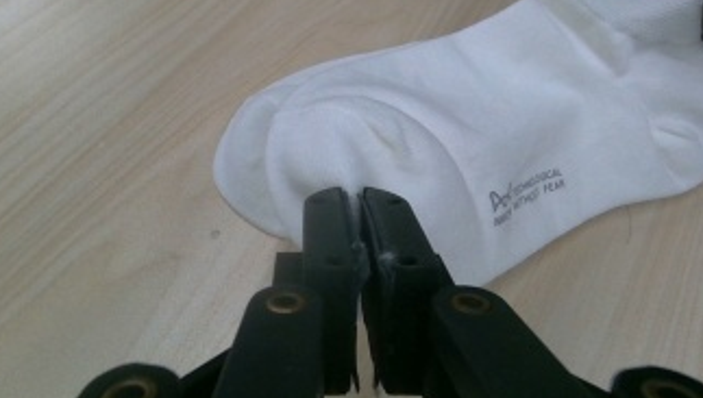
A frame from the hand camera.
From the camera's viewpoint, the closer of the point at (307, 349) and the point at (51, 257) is the point at (307, 349).
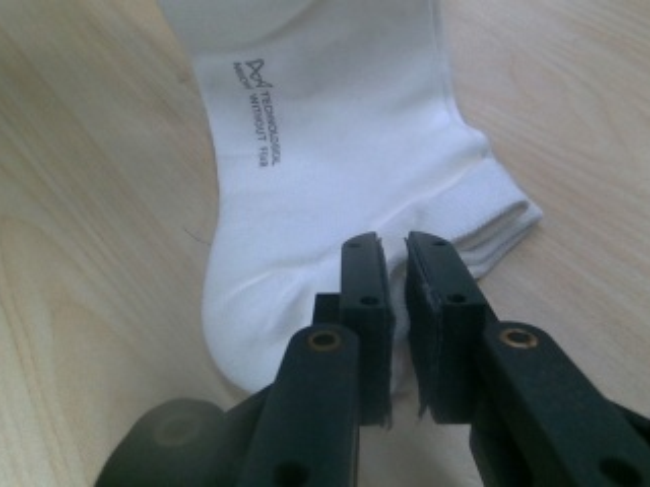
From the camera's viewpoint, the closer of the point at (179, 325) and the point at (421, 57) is the point at (179, 325).
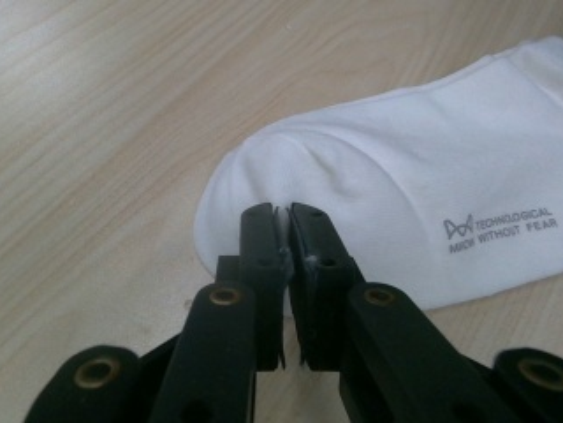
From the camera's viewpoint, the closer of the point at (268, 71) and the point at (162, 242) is the point at (162, 242).
